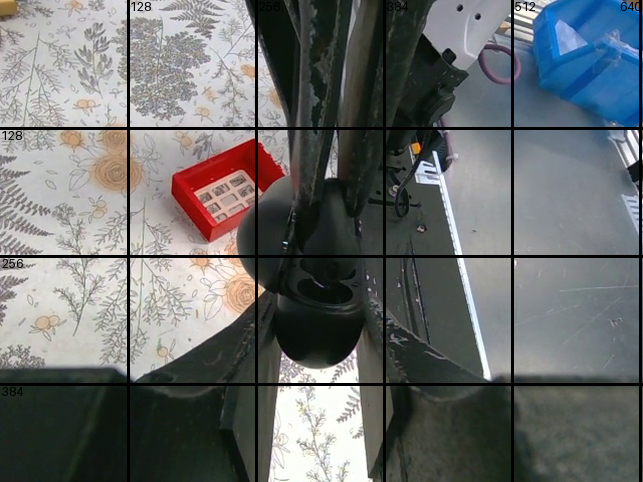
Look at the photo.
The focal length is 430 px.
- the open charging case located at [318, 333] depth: 10.6 cm
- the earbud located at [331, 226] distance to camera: 10.0 cm
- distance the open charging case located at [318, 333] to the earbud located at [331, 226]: 2.7 cm
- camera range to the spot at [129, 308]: 36.3 cm
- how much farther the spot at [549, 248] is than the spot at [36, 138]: 15.6 cm
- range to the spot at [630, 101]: 72.0 cm
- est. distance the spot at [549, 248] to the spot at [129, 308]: 50.3 cm
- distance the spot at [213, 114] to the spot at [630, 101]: 69.0 cm
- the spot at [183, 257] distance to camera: 39.9 cm
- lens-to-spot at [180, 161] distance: 44.4 cm
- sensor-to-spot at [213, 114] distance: 48.5 cm
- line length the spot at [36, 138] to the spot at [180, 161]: 13.0 cm
